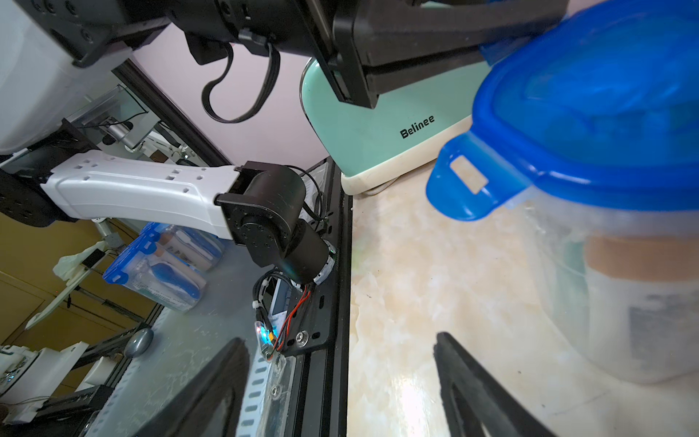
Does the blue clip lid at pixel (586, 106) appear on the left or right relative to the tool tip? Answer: right
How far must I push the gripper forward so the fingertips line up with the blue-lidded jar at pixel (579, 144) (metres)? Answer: 0.012 m
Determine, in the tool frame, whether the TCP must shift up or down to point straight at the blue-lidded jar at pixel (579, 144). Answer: up
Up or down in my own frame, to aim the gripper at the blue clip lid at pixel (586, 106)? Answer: up
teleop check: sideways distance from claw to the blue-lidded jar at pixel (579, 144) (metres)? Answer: 0.072 m right
